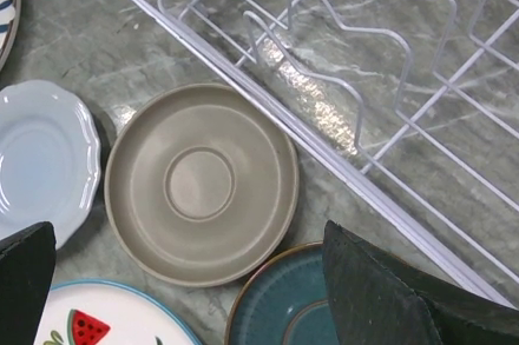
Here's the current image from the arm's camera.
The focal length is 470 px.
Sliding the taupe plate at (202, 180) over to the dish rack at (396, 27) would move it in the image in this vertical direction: up.
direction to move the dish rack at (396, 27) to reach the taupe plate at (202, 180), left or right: left
